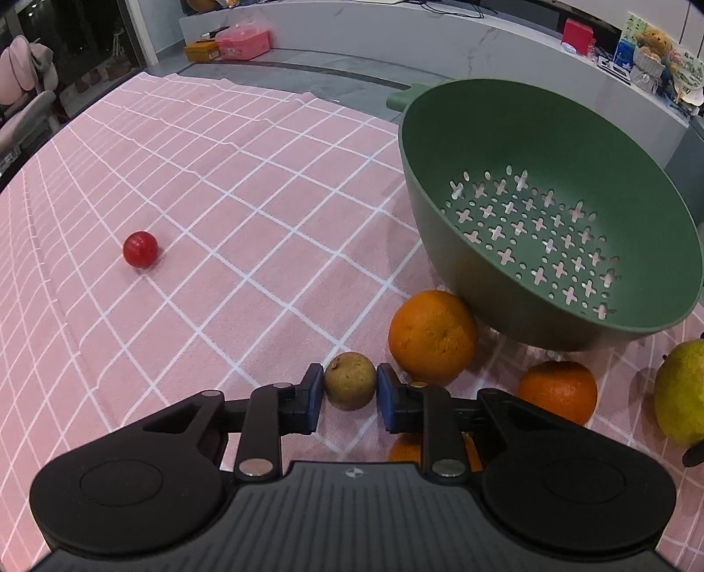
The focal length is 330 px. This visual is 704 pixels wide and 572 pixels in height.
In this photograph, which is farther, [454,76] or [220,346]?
[454,76]

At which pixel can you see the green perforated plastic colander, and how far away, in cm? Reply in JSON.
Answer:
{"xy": [444, 185], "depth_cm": 22.3}

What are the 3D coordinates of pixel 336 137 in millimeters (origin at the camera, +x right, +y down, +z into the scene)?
(-16, -143, 279)

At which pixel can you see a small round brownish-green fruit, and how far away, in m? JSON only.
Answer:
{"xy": [350, 381], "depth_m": 0.139}

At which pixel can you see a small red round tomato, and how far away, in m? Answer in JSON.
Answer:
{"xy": [139, 250], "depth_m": 0.205}

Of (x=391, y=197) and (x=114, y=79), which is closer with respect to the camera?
(x=391, y=197)

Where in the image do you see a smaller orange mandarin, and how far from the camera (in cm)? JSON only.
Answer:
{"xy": [558, 392], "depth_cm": 12.3}

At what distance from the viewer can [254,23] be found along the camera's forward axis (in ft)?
4.463

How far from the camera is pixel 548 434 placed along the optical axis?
0.210ft

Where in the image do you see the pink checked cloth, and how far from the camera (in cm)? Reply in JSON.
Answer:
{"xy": [229, 185], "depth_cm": 25.5}

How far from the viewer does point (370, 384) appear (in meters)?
0.142

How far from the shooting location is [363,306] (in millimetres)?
193

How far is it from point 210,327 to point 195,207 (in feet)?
0.380

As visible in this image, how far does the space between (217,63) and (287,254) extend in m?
2.000

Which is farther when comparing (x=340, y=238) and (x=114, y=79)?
(x=114, y=79)

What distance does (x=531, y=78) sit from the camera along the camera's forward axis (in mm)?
937

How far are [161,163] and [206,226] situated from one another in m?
0.136

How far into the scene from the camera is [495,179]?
23.8 cm

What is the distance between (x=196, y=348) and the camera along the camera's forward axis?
184 millimetres

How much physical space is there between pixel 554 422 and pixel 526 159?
0.229 metres

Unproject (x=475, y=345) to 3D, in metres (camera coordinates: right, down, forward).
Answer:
(0.060, 0.026, 0.153)

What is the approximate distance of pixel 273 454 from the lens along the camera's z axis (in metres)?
0.066
